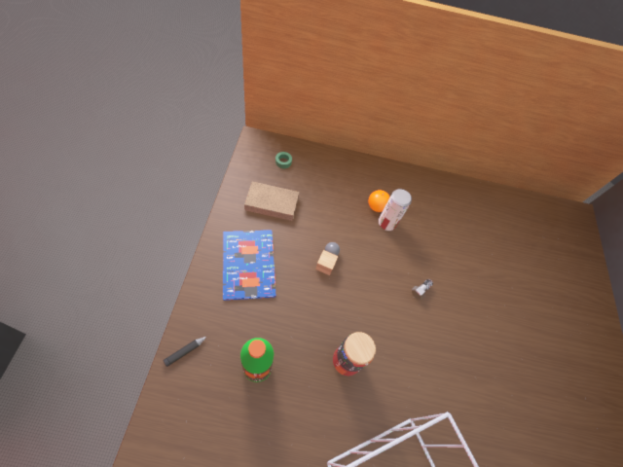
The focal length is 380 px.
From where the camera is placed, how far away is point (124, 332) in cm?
168.4

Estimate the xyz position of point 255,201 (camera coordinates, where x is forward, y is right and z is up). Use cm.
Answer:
(103.3, -15.3, 8.6)

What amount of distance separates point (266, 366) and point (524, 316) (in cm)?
70.0

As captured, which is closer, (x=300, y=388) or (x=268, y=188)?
(x=300, y=388)

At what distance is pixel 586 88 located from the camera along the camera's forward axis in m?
0.95

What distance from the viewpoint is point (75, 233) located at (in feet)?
6.18

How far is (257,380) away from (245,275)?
9.93 inches

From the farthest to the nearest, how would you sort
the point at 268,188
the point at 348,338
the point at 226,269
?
the point at 268,188
the point at 226,269
the point at 348,338

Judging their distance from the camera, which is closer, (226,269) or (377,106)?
(226,269)

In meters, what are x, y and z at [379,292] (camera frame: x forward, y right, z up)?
(0.979, 0.175, -0.152)

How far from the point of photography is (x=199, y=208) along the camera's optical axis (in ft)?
6.68

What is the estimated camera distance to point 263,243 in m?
1.00

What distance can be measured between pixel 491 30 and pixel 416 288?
632 millimetres

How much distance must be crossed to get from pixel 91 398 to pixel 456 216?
5.151ft

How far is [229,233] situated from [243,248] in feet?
0.19

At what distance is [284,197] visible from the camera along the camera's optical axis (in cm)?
105.0

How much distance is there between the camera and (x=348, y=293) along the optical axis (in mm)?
967

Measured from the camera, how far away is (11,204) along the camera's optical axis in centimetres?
191.7

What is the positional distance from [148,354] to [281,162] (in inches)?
43.33

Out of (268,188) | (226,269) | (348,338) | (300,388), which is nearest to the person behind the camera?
(348,338)

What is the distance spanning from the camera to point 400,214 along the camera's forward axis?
1.00 meters

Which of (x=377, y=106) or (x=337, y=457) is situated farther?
(x=377, y=106)

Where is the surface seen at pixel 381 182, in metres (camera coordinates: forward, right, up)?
(1.156, 0.213, 0.156)
